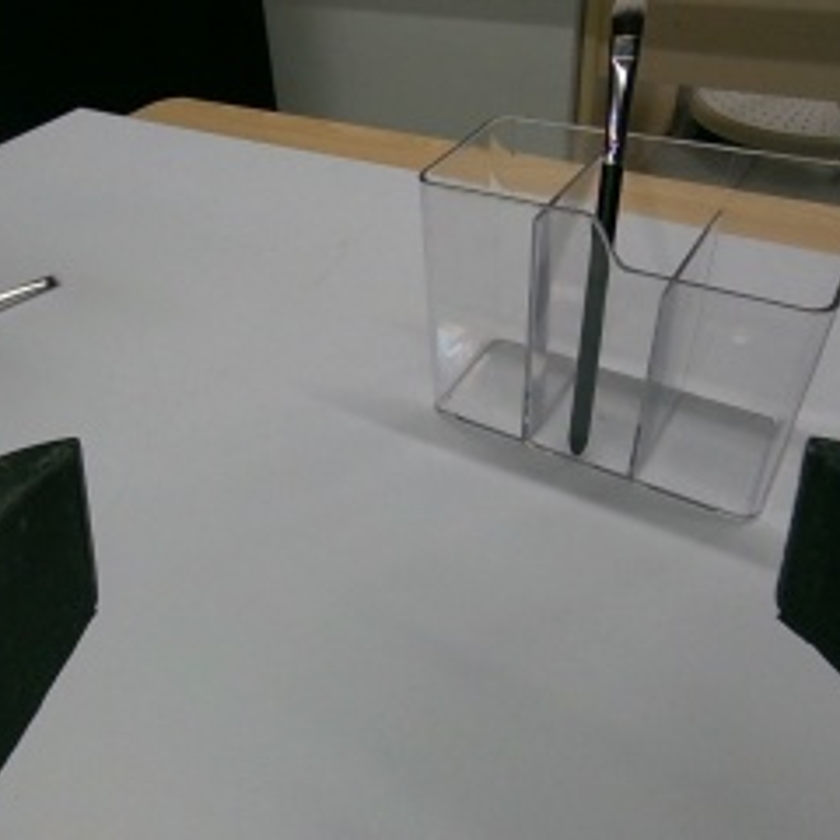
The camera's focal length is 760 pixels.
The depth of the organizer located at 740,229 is 25.6 centimeters.
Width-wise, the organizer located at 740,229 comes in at 12.3 centimeters.
